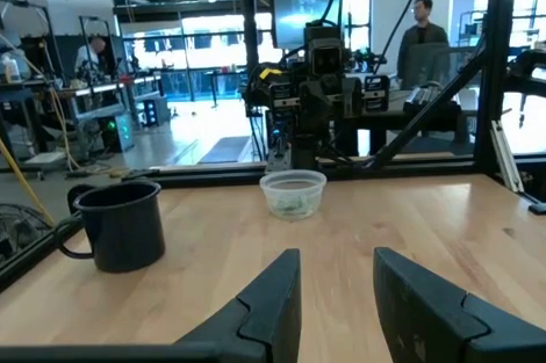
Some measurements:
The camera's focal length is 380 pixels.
[request] Please estimate how far the mug lies ahead of the gripper tips along its pointing axis.
1: 1072 millimetres 2: 573 millimetres 3: 306 millimetres
[reply] 3
